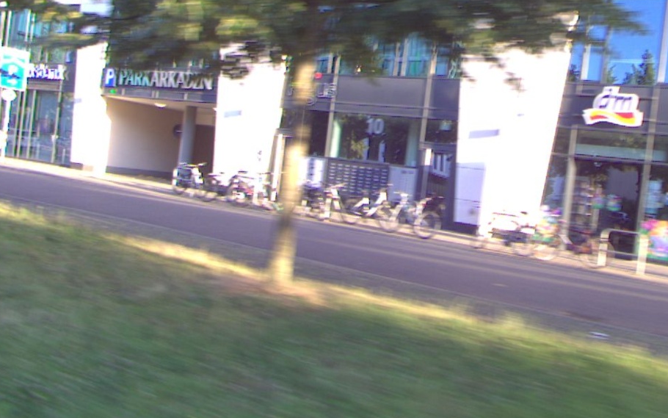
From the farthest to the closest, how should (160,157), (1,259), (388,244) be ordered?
(160,157) → (388,244) → (1,259)

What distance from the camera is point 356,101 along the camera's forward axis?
23761mm

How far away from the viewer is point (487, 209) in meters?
19.9

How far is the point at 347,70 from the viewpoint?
9.92m

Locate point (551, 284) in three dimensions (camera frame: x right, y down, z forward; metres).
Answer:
(3.81, 1.28, 12.30)

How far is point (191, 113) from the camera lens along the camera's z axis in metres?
31.3

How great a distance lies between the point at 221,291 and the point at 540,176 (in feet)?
45.6

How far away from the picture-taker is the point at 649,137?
1839 centimetres

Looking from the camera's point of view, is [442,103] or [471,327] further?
[442,103]

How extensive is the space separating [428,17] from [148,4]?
2.57 m

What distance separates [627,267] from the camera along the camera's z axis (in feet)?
53.7

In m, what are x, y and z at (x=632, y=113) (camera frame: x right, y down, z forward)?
(7.73, -2.39, 17.88)

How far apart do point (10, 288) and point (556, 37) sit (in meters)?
5.58

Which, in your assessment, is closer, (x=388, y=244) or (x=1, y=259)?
(x=1, y=259)

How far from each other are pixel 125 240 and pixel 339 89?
14.4 metres

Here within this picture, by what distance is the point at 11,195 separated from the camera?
18.4 metres

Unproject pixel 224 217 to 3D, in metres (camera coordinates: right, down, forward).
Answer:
(-2.62, 0.19, 18.37)

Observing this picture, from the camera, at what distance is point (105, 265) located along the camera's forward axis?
8479mm

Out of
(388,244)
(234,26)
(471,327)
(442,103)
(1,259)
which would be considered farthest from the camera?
(442,103)

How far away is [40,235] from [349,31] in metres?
5.32

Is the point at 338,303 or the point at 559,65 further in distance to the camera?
the point at 559,65

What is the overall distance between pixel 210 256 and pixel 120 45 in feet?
11.4

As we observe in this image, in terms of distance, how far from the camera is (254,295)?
7.23 m
